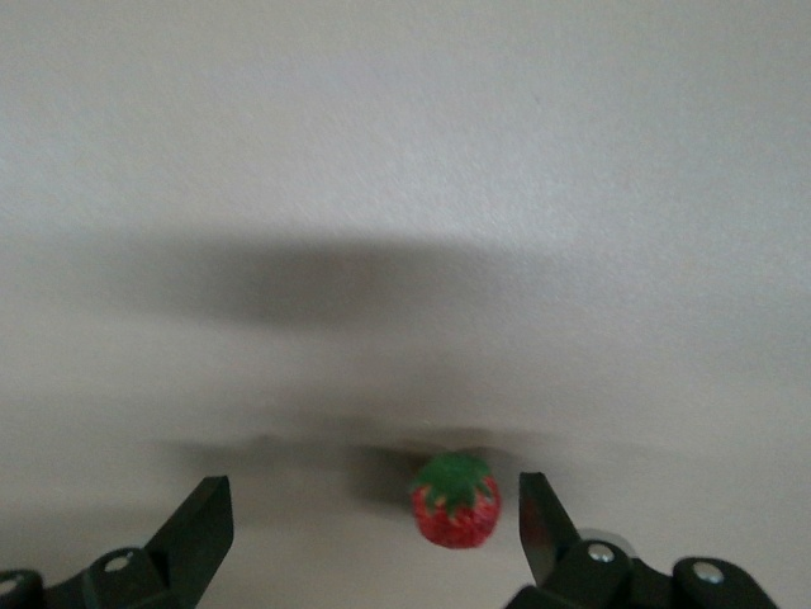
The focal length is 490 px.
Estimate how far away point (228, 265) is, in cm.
17.1
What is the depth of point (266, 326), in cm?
17.3
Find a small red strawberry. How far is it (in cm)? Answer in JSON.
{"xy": [454, 491], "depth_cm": 16.2}
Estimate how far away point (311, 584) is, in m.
0.185
